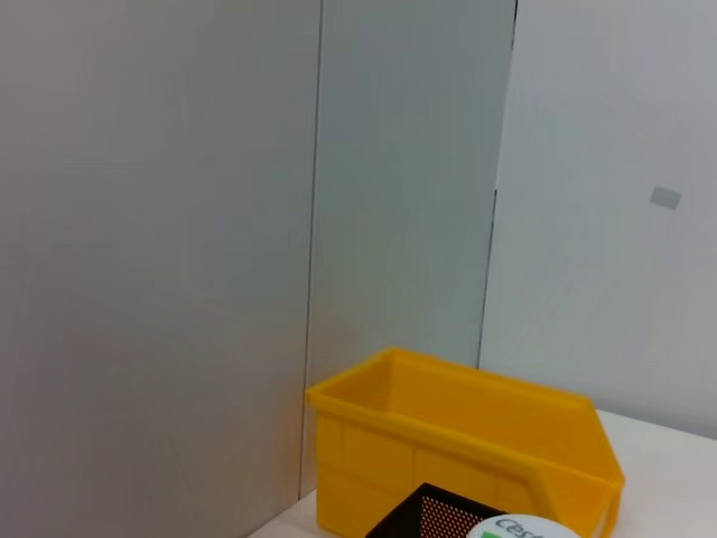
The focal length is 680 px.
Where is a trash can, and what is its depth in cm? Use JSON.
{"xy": [458, 448], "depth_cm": 46.1}
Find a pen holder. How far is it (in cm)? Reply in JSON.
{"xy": [431, 518], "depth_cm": 42.2}
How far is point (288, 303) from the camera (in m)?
0.538
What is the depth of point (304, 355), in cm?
56.8
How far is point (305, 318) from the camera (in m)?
0.561
